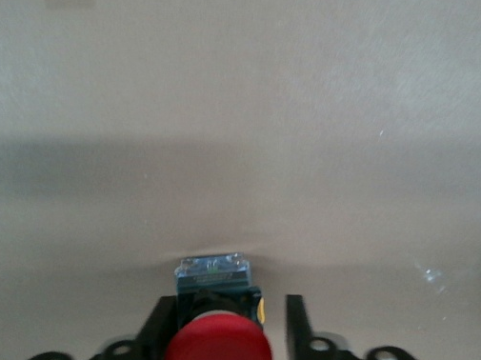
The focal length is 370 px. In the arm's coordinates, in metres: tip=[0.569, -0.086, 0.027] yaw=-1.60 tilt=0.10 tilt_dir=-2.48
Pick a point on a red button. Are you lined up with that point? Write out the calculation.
Red button: pixel (218, 357)
Where the gripper would land: (232, 316)
Gap right in the image: about -0.004 m
Gap up in the image: about 0.005 m, ignoring height (the point only appears below the landing spot because of the viewpoint)
Image right, in the arm's axes = (cos(yaw), sin(yaw)) = (cos(-1.60), sin(-1.60)) = (-0.029, -1.000)
Image up, in the arm's axes = (-sin(yaw), cos(yaw)) = (1.000, -0.029)
Move = gap right * image right + gap up * image up = -0.004 * (-0.029, -1.000) + 0.005 * (1.000, -0.029) = (0.005, 0.004) m
Goal = tip + move = (0.569, -0.086) + (0.005, 0.004) = (0.574, -0.082) m
Length of the move = sqrt(0.005^2 + 0.004^2) = 0.006 m
Lined up (within 0.02 m)? 0.006 < 0.02, so yes
